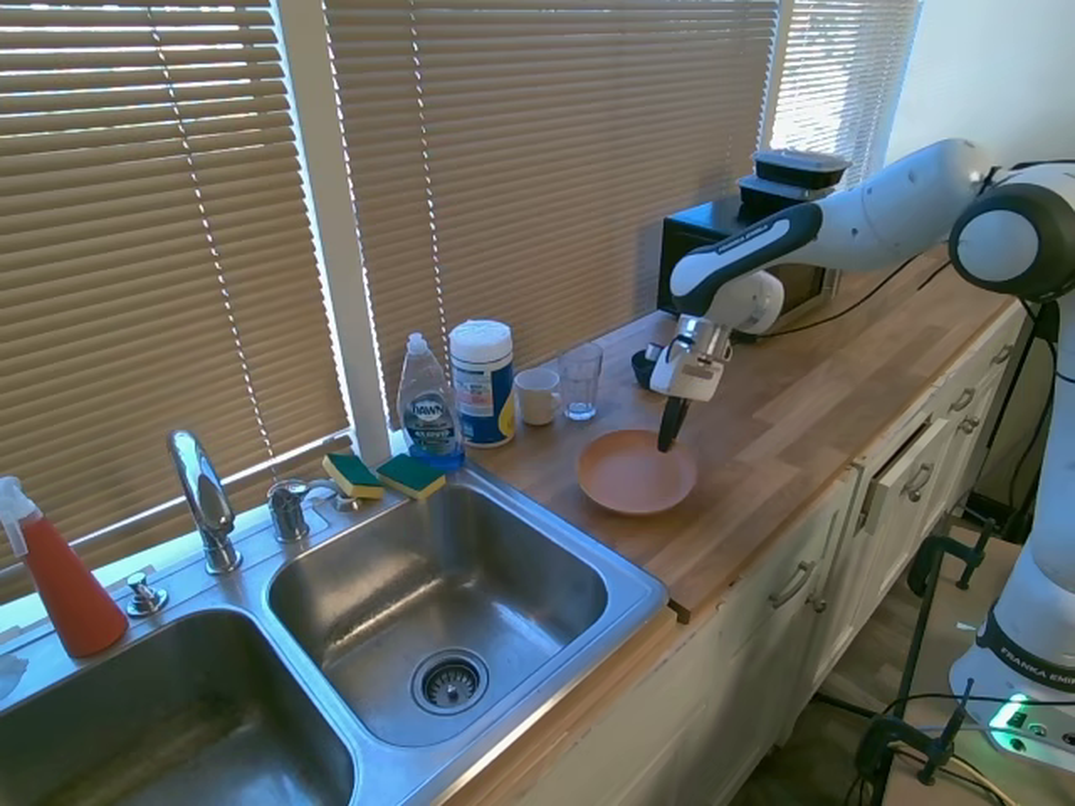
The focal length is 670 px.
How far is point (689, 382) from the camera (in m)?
1.097
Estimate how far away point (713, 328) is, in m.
1.072
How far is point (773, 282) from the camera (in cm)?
99.2
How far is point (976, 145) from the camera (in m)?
0.704
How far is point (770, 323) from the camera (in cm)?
100.6
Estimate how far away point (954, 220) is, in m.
0.733
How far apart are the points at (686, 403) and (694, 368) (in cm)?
6.5
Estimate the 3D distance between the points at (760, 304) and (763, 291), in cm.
2.0
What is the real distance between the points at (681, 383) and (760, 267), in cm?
24.6
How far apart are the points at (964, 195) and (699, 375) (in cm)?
48.3
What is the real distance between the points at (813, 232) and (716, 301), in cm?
17.5
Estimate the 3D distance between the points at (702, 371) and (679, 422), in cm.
9.4
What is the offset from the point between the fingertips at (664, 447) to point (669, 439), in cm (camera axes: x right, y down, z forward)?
0.5, -1.5, -1.6
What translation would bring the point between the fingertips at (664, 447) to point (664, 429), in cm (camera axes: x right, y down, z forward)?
-0.2, -3.2, -1.2
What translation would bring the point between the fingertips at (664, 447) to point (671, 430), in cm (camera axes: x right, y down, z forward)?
0.8, -2.9, -2.0
